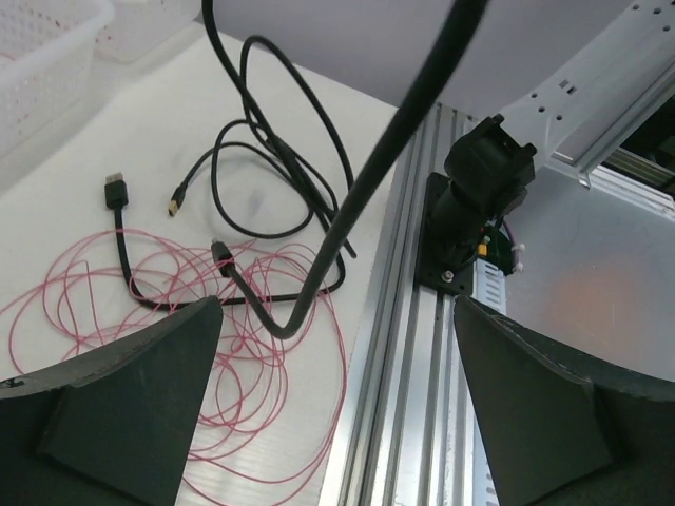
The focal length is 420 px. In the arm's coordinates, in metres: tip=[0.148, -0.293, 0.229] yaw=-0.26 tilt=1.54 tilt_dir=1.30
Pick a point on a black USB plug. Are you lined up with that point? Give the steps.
Black USB plug: at (116, 187)
Spot straight below the gripper: (253, 450)
Gap right in the picture ≈ -0.167 m
Gap up in the picture ≈ 0.227 m
Picture right, in the arm's axes = (cos(yaw), sin(yaw)) = (cos(-0.26), sin(-0.26)) = (0.966, -0.257)
Picture up, in the arm's axes = (-sin(yaw), cos(yaw)) = (0.257, 0.966)
Move = gap right × picture right + gap up × picture up = -0.167 × (0.966, -0.257) + 0.227 × (0.257, 0.966) = (-0.103, 0.262) m
Target = tip + move = (0.148, -0.293) + (-0.103, 0.262) = (0.045, -0.031) m
Length of the move = √((-0.103)² + 0.262²) = 0.282 m
Lined up (within 0.02 m)? 0.282 ≥ 0.02, so no
